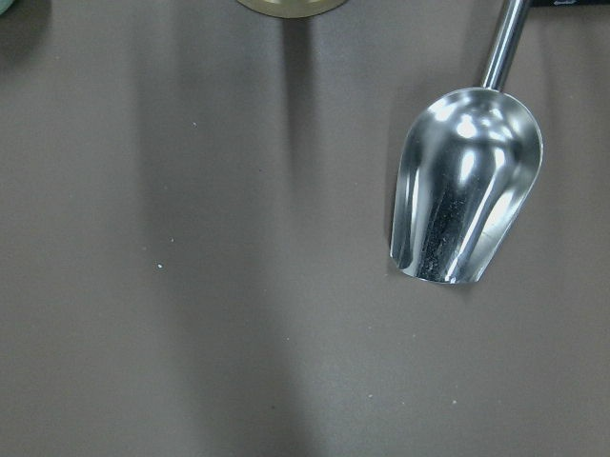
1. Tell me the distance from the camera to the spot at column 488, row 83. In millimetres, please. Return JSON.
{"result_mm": 303}
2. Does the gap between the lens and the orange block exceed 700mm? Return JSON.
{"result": null}
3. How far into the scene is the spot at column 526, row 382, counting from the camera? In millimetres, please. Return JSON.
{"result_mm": 347}
